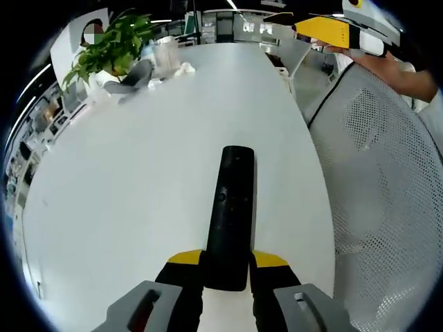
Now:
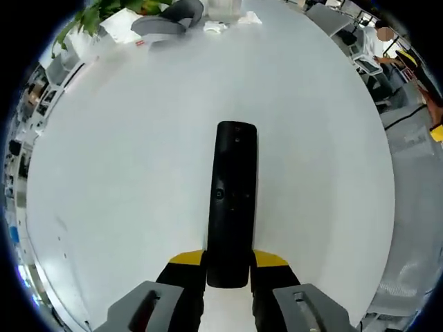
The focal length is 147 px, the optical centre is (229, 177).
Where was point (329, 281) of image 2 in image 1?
hidden
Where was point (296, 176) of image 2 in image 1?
[139, 173]
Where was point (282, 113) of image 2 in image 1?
[150, 135]
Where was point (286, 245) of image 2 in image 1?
[120, 221]
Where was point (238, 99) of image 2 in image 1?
[131, 133]
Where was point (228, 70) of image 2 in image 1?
[138, 116]
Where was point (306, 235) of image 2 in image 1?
[134, 218]
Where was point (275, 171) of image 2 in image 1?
[128, 170]
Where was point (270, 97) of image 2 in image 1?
[150, 126]
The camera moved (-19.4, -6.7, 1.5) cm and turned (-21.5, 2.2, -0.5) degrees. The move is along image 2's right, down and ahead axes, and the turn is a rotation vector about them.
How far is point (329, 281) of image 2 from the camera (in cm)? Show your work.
In image 1: hidden, so can't triangulate
Depth by eye ≈ 11.7 cm
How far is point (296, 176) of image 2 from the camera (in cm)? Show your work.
In image 1: (139, 173)
Lens distortion: too large to triangulate
Depth by eye ≈ 13.6 cm
